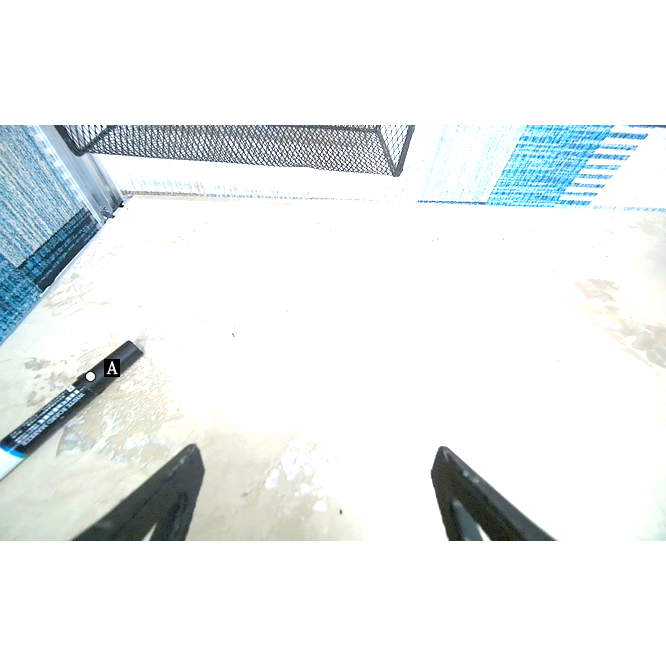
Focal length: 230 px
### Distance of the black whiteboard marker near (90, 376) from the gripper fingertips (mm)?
~176 mm

